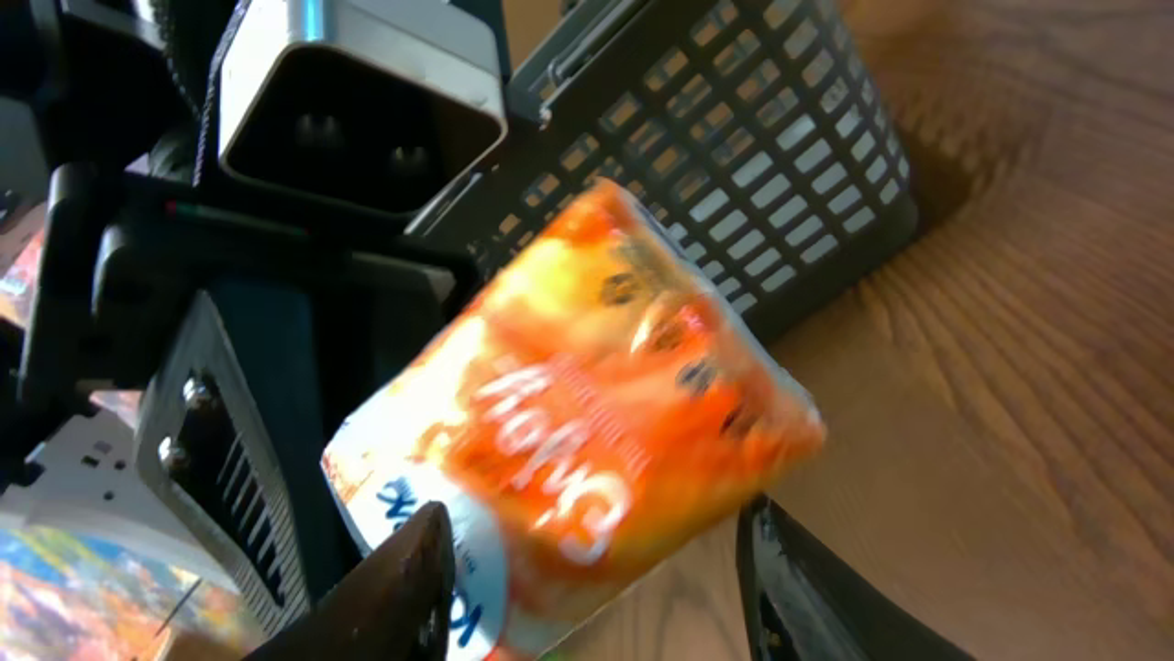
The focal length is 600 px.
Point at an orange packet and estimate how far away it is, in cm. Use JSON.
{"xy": [593, 415], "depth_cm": 9.3}
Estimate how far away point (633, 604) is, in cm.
43.8
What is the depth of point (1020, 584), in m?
0.273
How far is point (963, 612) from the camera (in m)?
0.283
